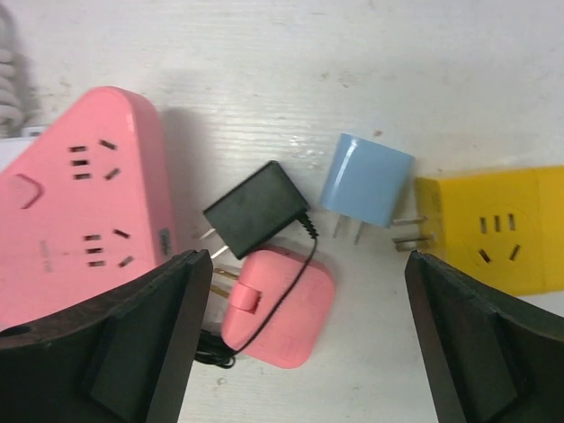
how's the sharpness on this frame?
Slightly soft and grainy
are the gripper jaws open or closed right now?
Open
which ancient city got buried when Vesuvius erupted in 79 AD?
Pompeii
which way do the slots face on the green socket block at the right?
The socket block at the right is yellow, not green, and its visible slots face up towards the camera.
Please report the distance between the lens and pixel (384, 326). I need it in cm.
Roughly 24.0 centimeters.
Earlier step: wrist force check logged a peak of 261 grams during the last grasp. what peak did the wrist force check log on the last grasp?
It logged a peak of 261 grams.
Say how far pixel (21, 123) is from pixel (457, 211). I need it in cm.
Roughly 25.7 centimeters.
